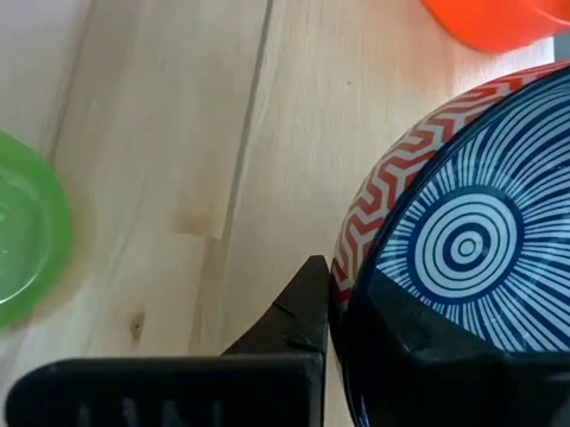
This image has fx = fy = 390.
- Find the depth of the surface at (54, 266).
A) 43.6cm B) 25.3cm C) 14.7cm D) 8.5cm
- B
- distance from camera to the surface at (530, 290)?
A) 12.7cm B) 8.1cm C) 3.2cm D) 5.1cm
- A
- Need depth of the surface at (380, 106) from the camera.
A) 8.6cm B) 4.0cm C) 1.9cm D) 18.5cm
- D
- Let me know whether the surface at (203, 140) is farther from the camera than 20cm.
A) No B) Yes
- B
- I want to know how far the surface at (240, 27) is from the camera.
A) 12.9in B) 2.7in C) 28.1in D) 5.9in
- A
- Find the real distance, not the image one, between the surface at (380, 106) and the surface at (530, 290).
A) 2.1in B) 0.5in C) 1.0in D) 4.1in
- D
